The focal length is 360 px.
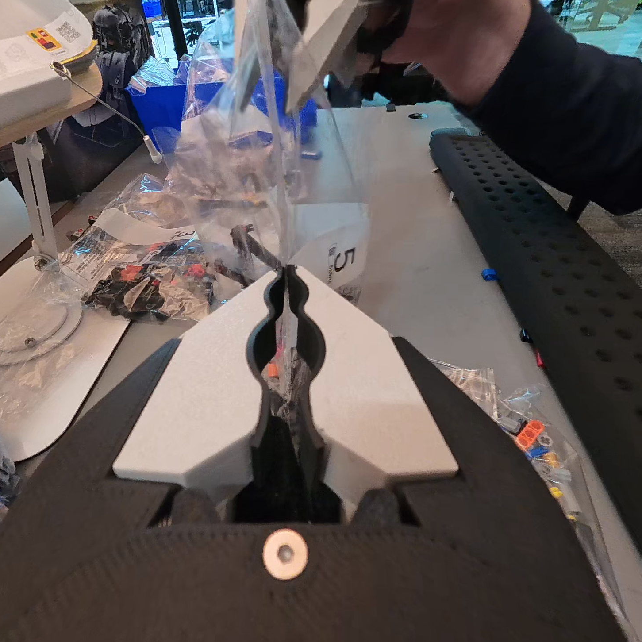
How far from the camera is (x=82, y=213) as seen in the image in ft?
1.441

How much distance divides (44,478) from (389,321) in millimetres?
268

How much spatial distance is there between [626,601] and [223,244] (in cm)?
24.8

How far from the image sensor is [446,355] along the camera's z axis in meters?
0.280

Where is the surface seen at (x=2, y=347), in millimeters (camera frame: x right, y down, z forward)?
(-258, 21, 265)

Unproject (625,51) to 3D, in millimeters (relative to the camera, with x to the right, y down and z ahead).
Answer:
(2874, -2586, 3595)

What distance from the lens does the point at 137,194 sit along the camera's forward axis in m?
0.411

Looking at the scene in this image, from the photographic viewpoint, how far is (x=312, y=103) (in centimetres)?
16.4

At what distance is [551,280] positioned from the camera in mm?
306

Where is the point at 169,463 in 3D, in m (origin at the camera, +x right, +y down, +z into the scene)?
(-0.028, 0.026, 0.063)

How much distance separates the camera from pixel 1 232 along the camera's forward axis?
1.344 feet

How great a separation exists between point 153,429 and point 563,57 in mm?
369

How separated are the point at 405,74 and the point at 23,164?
4.126 ft

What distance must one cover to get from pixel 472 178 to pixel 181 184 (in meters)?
0.357

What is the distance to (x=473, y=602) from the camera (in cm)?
4.8

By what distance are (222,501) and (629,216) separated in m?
2.338

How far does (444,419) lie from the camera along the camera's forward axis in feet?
0.252

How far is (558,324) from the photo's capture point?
273 millimetres
